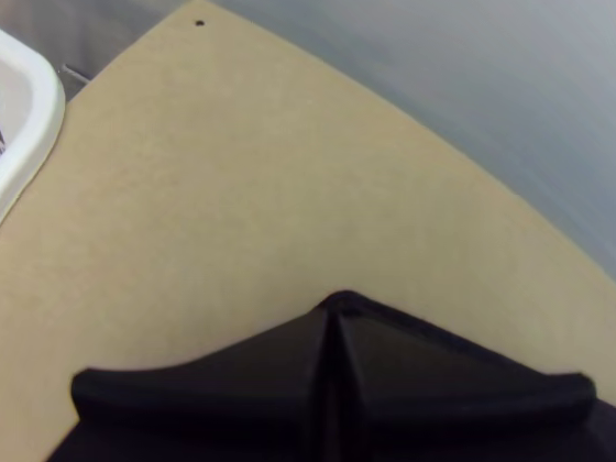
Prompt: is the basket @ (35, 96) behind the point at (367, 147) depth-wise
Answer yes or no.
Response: No.

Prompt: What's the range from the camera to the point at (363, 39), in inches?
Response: I'd say 13.9 in.

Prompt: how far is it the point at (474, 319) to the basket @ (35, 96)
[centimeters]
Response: Roughly 29.4 cm.

